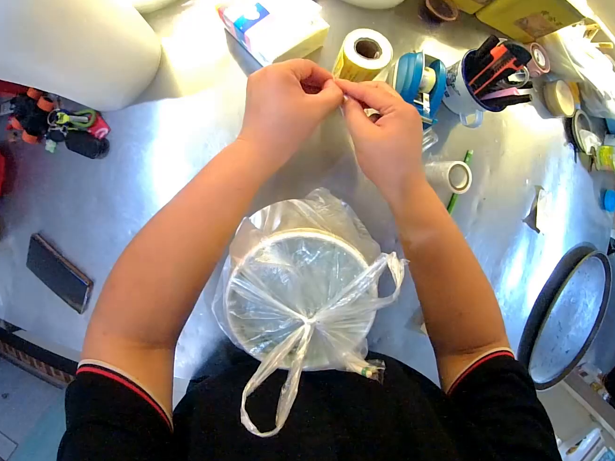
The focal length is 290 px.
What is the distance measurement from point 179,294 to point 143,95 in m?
0.321

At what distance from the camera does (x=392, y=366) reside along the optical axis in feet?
1.411

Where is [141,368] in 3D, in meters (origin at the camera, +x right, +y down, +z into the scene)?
(-0.126, 0.104, 0.176)

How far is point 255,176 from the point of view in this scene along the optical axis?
22.7 centimetres

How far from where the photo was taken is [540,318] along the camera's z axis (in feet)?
1.516

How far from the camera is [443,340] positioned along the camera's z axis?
10.74 inches

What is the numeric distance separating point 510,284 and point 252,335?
1.587ft

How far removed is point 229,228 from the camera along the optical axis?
226 mm

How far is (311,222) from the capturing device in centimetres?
22.7

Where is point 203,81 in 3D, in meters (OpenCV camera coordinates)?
(-0.142, -0.212, 0.350)

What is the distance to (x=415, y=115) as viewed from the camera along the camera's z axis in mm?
233

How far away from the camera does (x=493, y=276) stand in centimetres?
43.4

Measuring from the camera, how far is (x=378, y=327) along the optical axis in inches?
17.31

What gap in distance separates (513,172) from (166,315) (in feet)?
1.883

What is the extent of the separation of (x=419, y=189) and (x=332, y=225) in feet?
0.282

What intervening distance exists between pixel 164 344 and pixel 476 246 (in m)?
0.462

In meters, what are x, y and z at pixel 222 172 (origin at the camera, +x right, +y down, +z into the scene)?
(-0.068, -0.047, 0.222)

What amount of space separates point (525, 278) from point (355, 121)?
469 mm
